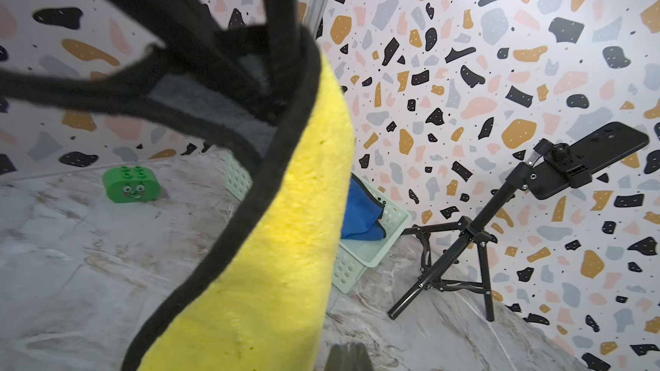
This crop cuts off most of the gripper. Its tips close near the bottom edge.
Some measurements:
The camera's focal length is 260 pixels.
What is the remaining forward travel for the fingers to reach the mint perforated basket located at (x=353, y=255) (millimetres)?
approx. 259 mm
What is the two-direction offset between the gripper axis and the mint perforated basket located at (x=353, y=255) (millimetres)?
right: 4 mm and down: 142 mm
